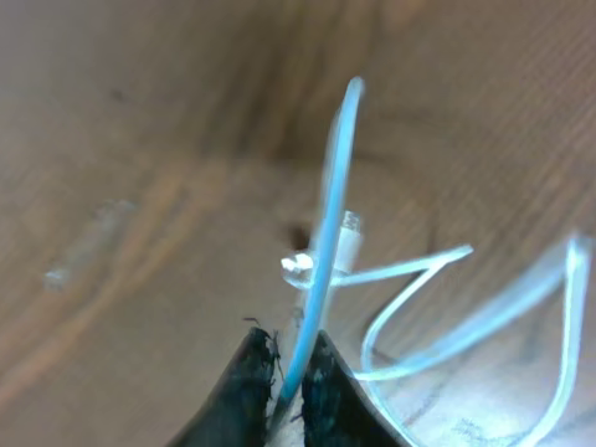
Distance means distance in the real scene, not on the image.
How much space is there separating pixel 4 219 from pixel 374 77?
25.7 cm

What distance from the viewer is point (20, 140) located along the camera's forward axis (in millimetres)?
261

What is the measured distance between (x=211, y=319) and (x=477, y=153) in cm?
17.6

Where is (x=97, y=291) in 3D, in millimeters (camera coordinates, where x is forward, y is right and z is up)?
(250, -128, -43)

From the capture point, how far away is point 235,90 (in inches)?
9.42

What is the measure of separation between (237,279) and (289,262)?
3.3 cm

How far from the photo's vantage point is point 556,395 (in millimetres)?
210

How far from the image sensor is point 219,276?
0.239 meters

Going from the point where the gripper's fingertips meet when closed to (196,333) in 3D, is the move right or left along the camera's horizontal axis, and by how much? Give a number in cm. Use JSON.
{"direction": "left", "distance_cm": 5.6}

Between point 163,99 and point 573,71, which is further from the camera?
point 163,99

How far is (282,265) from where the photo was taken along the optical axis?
0.233 m

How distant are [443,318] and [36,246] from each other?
257 mm

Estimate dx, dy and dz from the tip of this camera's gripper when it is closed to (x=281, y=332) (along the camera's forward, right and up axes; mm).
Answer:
(137, -5, -28)

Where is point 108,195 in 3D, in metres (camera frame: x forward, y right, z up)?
(0.250, -0.121, 0.018)

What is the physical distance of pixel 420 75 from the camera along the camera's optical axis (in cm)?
22.4

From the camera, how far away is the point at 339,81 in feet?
0.756

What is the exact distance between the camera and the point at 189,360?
0.240 metres

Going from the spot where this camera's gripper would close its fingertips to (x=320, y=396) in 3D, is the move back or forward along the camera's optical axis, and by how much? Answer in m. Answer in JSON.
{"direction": "back", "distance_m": 0.025}

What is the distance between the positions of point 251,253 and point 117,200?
9.4 centimetres

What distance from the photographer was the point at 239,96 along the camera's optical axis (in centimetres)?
23.9

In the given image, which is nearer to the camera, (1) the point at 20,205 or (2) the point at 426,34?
(2) the point at 426,34

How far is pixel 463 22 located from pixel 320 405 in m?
0.225

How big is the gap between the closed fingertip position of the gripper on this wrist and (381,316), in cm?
14.0

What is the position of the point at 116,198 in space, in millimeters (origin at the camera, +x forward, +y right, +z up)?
(249, -115, 16)
